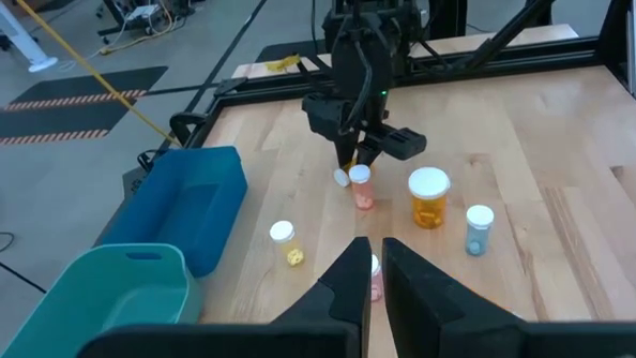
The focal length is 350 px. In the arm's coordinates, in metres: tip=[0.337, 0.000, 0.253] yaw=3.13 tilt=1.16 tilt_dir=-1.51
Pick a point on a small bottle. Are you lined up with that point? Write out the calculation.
Small bottle: at (282, 232)
Where the gripper would land if lowered straight down: below the image
Offset right in the image ≈ -0.114 m
Offset up in the image ≈ 0.184 m
Image right, in the arm's axes = (cos(yaw), sin(yaw)) = (cos(3.13), sin(3.13)) = (-1.000, 0.012)
Image up, in the arm's axes = (-sin(yaw), cos(yaw)) = (-0.012, -1.000)
Move = offset right × image right + offset up × image up = -0.114 × (-1.000, 0.012) + 0.184 × (-0.012, -1.000) = (0.112, -0.185) m
Target = tip + move = (0.337, 0.000) + (0.112, -0.185) = (0.449, -0.185) m
Distance to move = √(0.112² + (-0.185)²) = 0.216 m
Lined up (within 0.02 m)? 0.216 ≥ 0.02, so no
